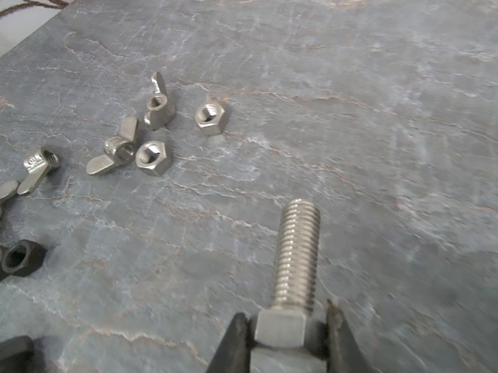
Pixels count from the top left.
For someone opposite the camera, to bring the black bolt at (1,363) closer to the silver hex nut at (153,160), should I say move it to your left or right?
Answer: Left
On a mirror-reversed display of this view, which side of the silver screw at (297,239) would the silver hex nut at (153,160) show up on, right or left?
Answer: Right
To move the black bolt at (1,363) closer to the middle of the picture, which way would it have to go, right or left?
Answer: Right
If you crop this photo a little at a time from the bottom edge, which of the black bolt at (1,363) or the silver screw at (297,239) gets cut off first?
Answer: The black bolt
